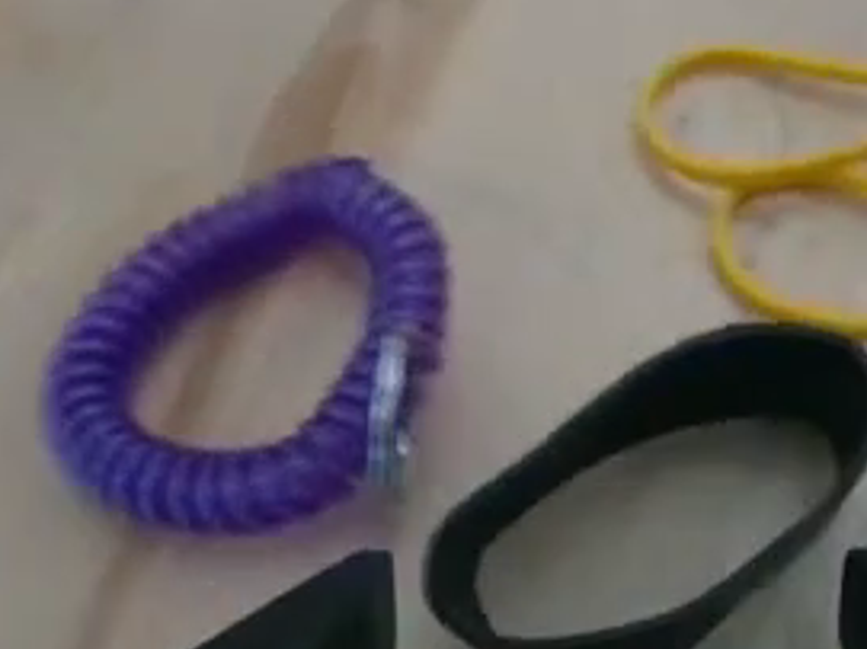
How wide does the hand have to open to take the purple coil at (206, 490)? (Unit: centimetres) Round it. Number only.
5
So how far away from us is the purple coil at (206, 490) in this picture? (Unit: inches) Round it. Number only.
5
